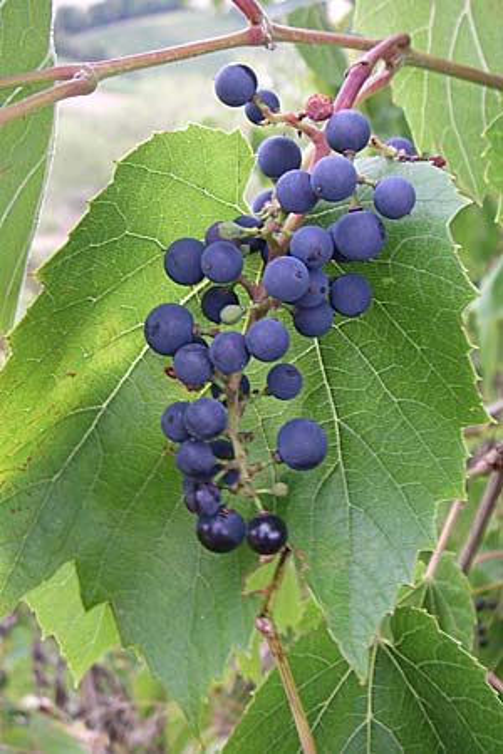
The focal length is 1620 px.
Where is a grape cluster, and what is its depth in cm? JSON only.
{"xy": [265, 312], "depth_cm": 34.0}
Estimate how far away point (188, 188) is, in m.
0.369
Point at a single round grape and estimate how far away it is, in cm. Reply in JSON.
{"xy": [359, 235], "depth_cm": 33.4}
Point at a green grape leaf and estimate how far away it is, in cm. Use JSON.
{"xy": [72, 620], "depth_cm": 43.0}
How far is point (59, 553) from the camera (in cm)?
38.6
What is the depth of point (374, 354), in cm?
36.4
